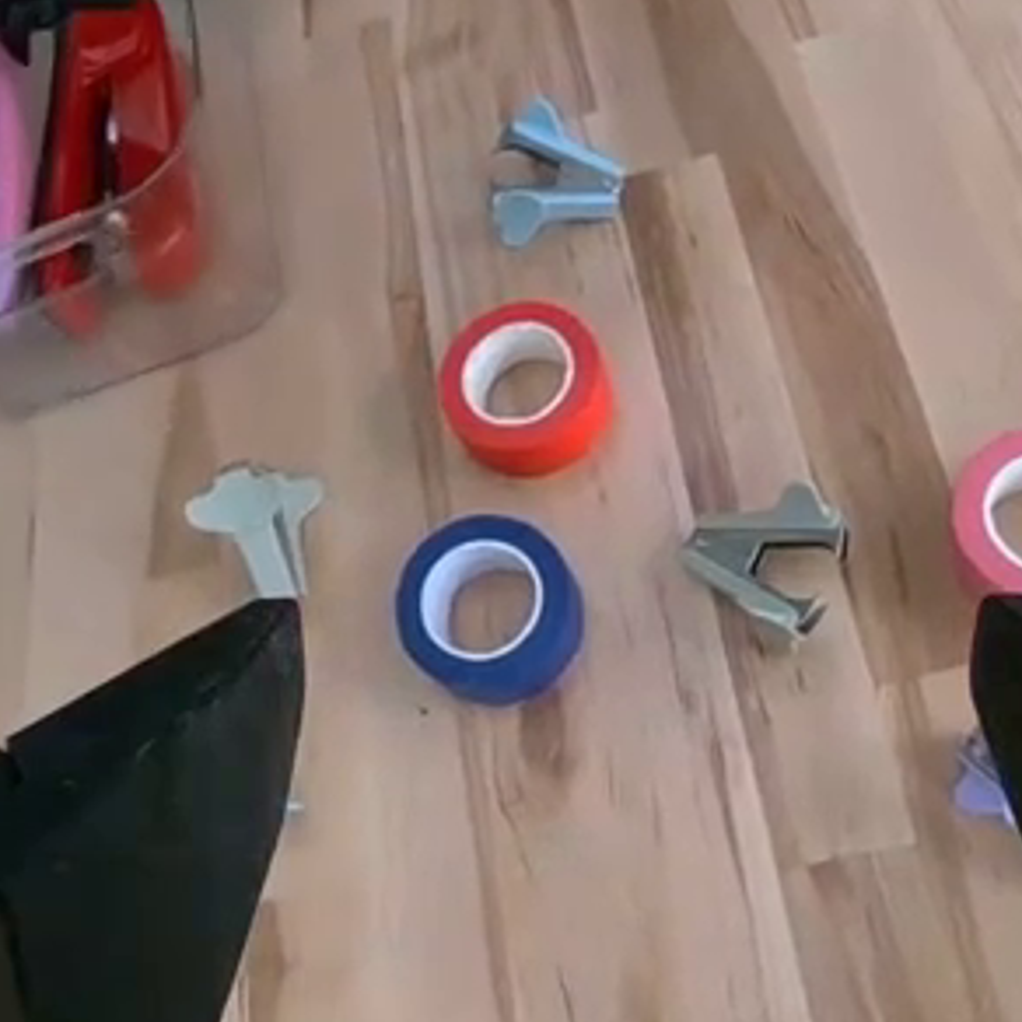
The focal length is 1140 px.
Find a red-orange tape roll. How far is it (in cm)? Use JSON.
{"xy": [540, 442], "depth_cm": 41.1}
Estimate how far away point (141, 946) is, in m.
0.073
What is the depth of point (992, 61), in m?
0.472
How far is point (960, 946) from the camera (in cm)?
33.4
